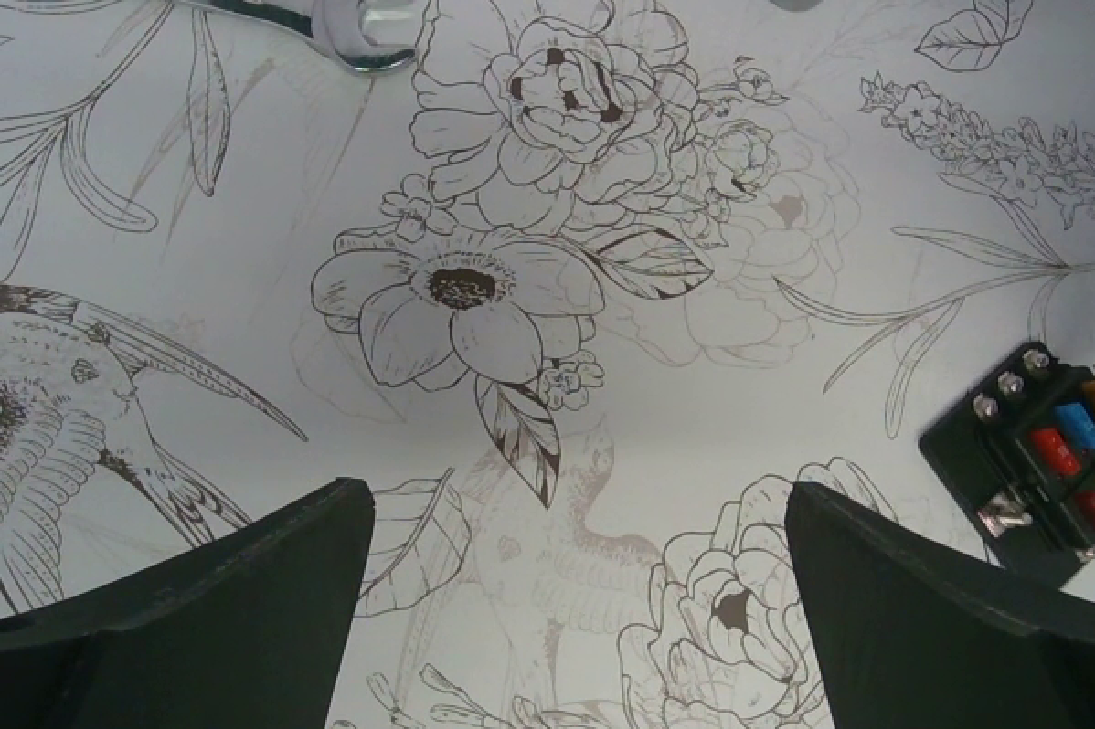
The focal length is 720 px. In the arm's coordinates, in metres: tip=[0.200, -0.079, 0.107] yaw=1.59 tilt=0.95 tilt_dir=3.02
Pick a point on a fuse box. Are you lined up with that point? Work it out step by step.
Fuse box: pixel (1050, 466)
Going straight down, the gripper lands at: (512, 475)
Error right in the image ≈ 0.201 m
Error up in the image ≈ 0.002 m
Image right, in the arm's axes = (cos(yaw), sin(yaw)) = (cos(1.59), sin(1.59)) = (-0.019, 1.000)
Image up, in the arm's axes = (-sin(yaw), cos(yaw)) = (-1.000, -0.019)
Move = error right × image right + error up × image up = 0.201 × (-0.019, 1.000) + 0.002 × (-1.000, -0.019) = (-0.006, 0.201) m
New position = tip + move = (0.200, -0.079) + (-0.006, 0.201) = (0.194, 0.122) m
Distance to move = √((-0.006)² + 0.201²) = 0.201 m
Lined up (within 0.02 m)? 0.201 ≥ 0.02, so no
